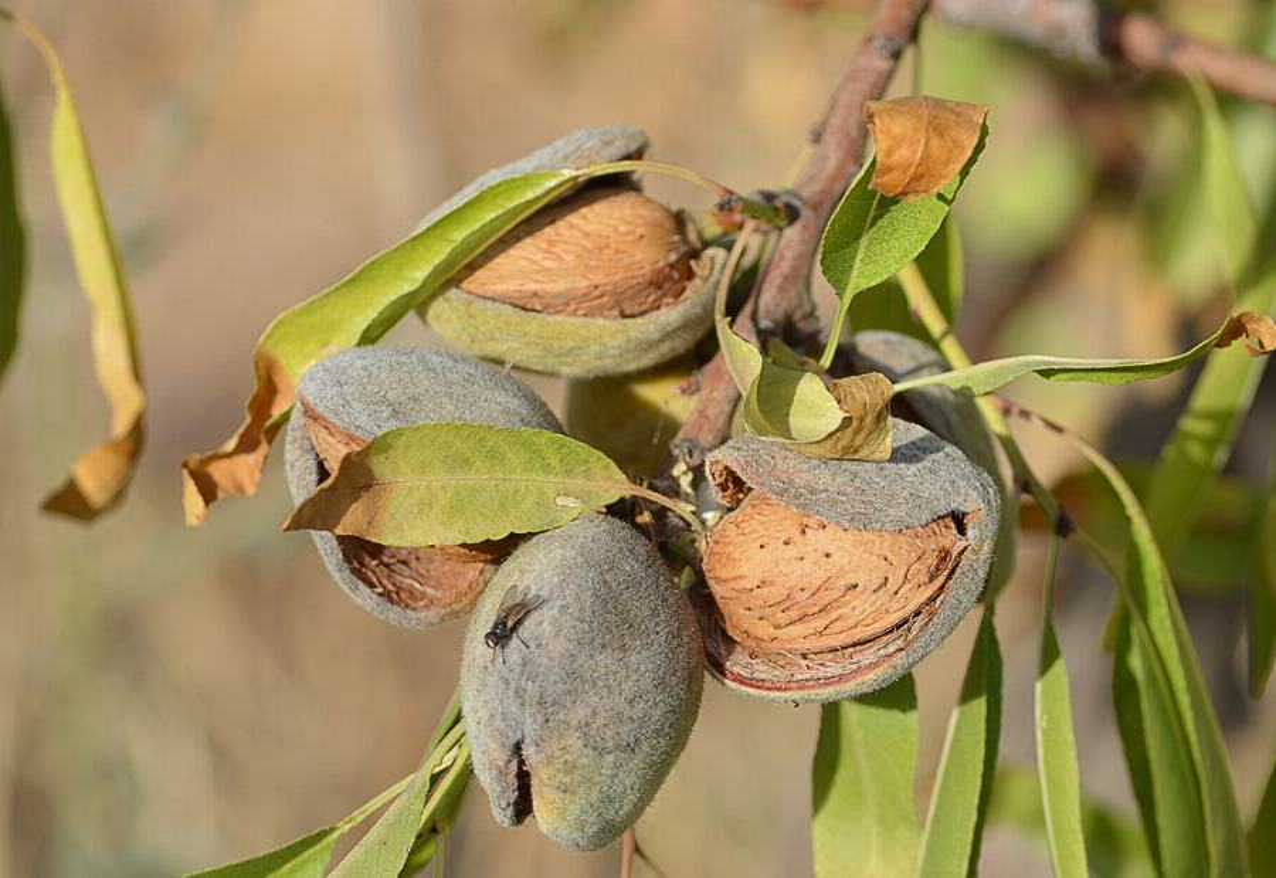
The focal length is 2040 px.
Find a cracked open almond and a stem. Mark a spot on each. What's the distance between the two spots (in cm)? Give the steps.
Cracked open almond: pixel (583, 277), depth ~ 26.7 cm
Stem: pixel (702, 183), depth ~ 26.3 cm
Offset across the image ~ 1.9 cm
Depth offset = 26.7 - 26.3 = 0.4 cm
Distance = sqrt(offset across the image**2 + depth offset**2) = sqrt(1.9**2 + 0.4**2) = 1.9 cm
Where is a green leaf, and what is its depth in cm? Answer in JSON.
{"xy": [357, 324], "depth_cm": 26.7}
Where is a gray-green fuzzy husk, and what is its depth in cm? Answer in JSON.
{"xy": [580, 682], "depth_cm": 22.6}
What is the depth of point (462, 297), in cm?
26.9
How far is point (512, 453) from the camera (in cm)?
23.7
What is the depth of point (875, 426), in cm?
23.3
